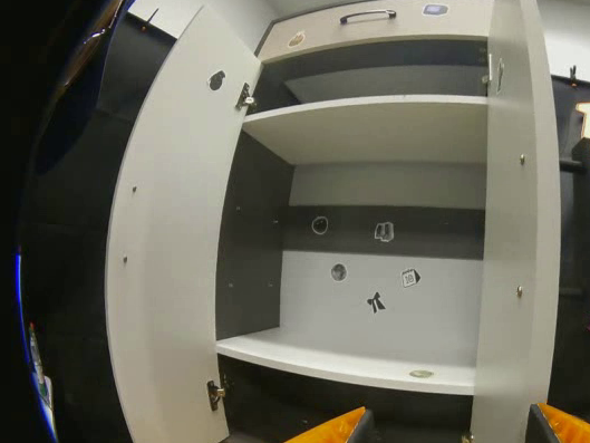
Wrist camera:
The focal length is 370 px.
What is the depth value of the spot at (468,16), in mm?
It's roughly 512 mm from the lens.
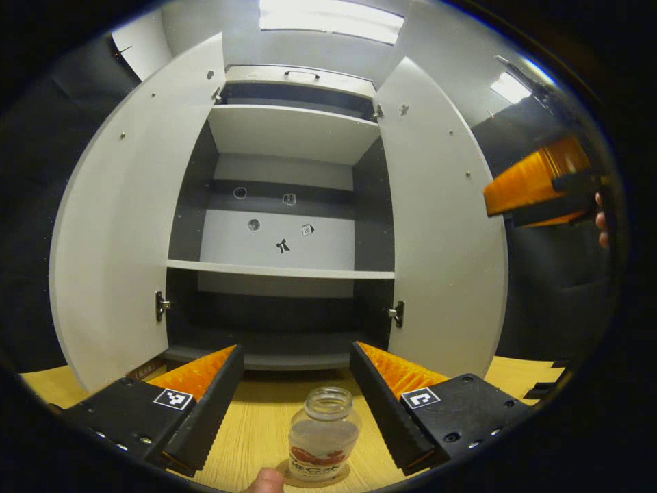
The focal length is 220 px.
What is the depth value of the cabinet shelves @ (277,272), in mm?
It's roughly 374 mm from the lens.
